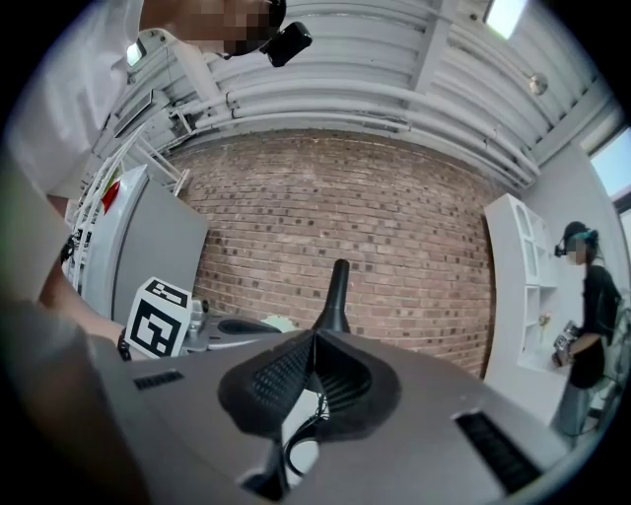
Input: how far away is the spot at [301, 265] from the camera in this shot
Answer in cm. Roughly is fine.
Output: ~83cm
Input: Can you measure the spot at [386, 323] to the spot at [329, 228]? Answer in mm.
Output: ~635mm
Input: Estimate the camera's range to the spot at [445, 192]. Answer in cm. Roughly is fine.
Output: ~91cm
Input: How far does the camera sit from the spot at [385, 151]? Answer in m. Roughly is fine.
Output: ~1.02m
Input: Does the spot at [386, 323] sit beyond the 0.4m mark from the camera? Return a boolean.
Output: true
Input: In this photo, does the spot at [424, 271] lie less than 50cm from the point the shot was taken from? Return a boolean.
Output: false
